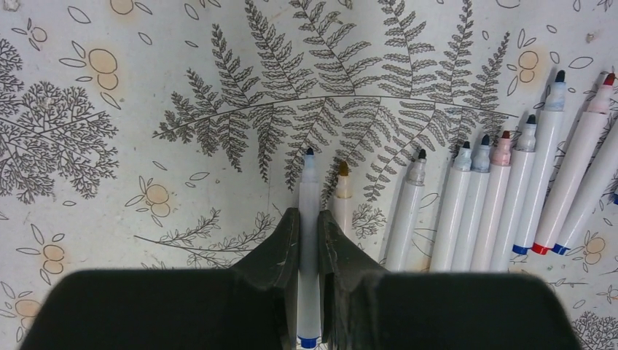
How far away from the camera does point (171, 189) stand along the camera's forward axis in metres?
0.146

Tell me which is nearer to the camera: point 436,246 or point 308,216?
point 308,216

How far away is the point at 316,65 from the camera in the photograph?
0.134 meters

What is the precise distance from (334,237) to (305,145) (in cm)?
5.1

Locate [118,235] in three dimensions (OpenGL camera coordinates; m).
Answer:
(-0.094, -0.027, -0.151)

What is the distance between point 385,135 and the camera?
14.5 cm

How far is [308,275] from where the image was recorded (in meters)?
0.133

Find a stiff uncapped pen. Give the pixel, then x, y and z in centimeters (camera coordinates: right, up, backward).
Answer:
(309,182), at (-0.1, -0.2, -14.1)

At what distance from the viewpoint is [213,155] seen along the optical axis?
143 mm

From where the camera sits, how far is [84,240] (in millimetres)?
151

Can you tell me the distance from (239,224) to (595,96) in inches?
6.90

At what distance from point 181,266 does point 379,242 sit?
0.101 metres

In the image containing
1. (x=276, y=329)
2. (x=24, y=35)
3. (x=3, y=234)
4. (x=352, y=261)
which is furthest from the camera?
(x=3, y=234)

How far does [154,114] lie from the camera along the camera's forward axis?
0.136m

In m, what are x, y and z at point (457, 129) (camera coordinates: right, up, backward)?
(0.067, 0.023, -0.146)

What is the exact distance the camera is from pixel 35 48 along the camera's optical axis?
0.126 meters

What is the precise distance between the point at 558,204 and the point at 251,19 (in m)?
0.165

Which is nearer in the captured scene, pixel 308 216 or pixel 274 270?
pixel 274 270
